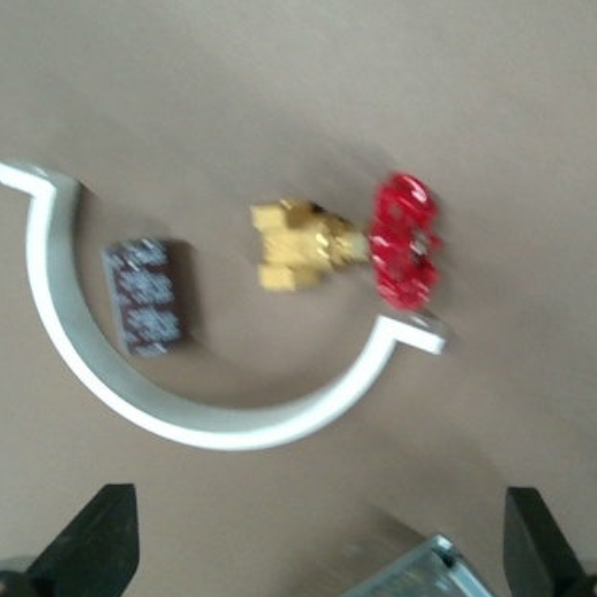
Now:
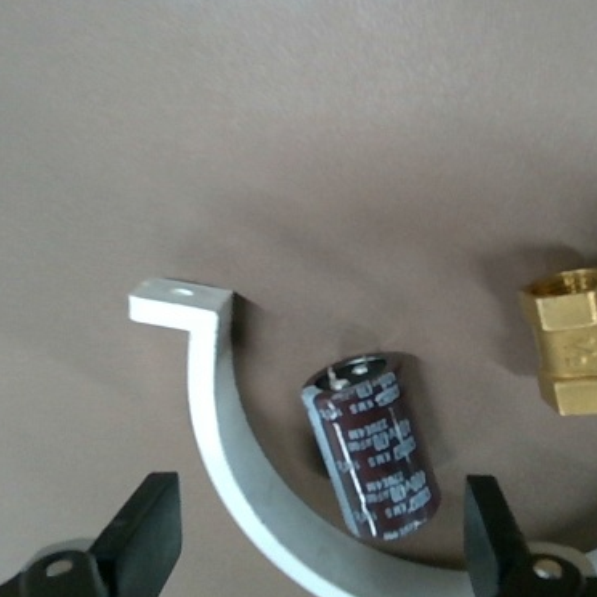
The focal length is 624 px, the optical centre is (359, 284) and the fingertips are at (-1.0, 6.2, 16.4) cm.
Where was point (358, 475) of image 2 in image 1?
[126, 305]
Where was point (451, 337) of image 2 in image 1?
[216, 234]
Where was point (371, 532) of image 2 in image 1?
[132, 348]
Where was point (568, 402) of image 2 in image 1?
[267, 280]
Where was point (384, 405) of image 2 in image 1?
[153, 265]
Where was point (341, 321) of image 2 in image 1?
[148, 213]
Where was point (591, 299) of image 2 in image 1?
[279, 209]
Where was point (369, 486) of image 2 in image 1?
[131, 313]
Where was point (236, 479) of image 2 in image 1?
[55, 306]
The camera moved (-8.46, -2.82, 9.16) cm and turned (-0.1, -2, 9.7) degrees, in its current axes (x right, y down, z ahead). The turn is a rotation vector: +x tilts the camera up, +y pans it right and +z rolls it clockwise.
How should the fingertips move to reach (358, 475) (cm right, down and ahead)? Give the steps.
Match in image 1: (126, 305)
Lens distortion: small
Corrected for the turn = (126, 305) rotated by (0.1, 2, -9.7) degrees = (157, 340)
Disparity in x = 157 − 358 = -201 px
Pixels from centre = 157 − 359 = -202 px
Depth = (focal length × move right − pixels from centre × move ahead) / disparity = (624 × (-8.46) − (-202) × 9.16) / (-201) = (-5279.04 − (-1850.32)) / (-201) = -3428.72 / (-201) = 17.1 cm
Right of the camera = (x − centre x) × depth / focal length = (358 − 359) × 17.1 / 624 = 0.0 cm
Down from the camera = (y − centre y) × depth / focal length = (475 − 284) × 17.1 / 624 = 5.2 cm
Offset = (right, down, depth) − fingertips = (0.0, 5.2, 17.1) − (-1.0, 6.2, 16.4) = (1.0, -1.0, 0.7) cm
Between the fingers? maybe
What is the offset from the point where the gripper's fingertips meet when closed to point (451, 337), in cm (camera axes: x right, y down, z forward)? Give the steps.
Match in image 1: (216, 234)
Lens distortion: small
Corrected for the turn = (216, 234) rotated by (0.1, 2, -9.7) degrees = (232, 256)
Disparity in x = 232 − 451 = -219 px
Pixels from centre = 232 − 359 = -127 px
Depth = (focal length × move right − pixels from centre × move ahead) / disparity = (624 × (-8.46) − (-127) × 9.16) / (-219) = (-5279.04 − (-1163.32)) / (-219) = -4115.72 / (-219) = 18.8 cm
Right of the camera = (x − centre x) × depth / focal length = (451 − 359) × 18.8 / 624 = 2.8 cm
Down from the camera = (y − centre y) × depth / focal length = (337 − 284) × 18.8 / 624 = 1.6 cm
Offset = (right, down, depth) − fingertips = (2.8, 1.6, 18.8) − (-1.0, 6.2, 16.4) = (3.8, -4.6, 2.4) cm
Between the fingers? no
